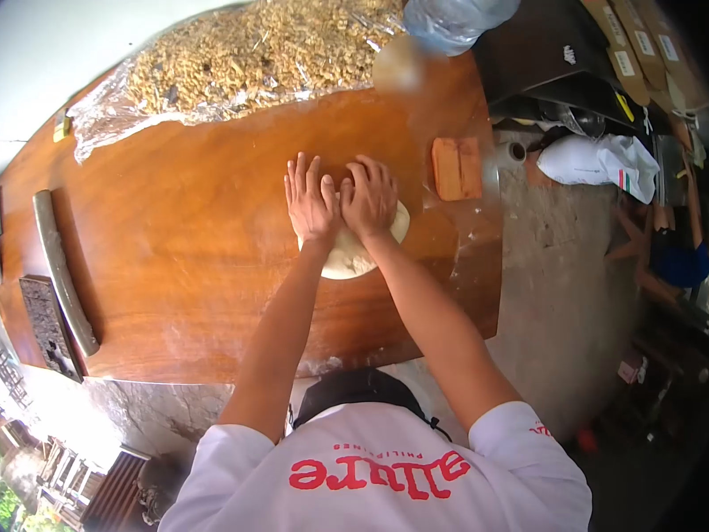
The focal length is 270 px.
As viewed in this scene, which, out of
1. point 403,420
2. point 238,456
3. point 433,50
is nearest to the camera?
point 238,456

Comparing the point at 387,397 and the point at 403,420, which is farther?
the point at 387,397

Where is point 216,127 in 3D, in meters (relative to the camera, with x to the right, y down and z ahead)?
(-0.270, -0.278, 0.443)

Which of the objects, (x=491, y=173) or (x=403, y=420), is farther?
(x=491, y=173)

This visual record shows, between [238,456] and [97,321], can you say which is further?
[97,321]

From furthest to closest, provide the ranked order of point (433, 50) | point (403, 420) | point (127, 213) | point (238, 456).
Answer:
point (127, 213) → point (433, 50) → point (403, 420) → point (238, 456)

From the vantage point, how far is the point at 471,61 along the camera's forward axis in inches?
17.48

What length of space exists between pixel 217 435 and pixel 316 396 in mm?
327

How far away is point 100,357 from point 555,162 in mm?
2269

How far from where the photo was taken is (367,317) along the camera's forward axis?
60.1 centimetres

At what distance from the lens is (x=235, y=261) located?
521 millimetres

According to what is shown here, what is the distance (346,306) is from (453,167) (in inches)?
14.74

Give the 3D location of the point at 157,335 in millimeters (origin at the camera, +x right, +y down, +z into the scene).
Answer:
(-500, 181, 550)

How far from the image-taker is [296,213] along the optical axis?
0.471 metres

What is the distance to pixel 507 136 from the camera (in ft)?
4.082

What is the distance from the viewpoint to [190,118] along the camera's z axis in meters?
0.414

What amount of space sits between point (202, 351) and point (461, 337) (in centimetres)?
58.6

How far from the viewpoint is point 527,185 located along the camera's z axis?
4.416ft

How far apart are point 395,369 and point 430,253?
0.962 ft

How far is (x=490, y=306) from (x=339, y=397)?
427 mm

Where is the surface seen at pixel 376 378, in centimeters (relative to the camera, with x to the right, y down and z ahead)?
(4.9, 23.2, 53.1)

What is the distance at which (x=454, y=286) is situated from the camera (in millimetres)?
604

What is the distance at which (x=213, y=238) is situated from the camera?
50.5cm
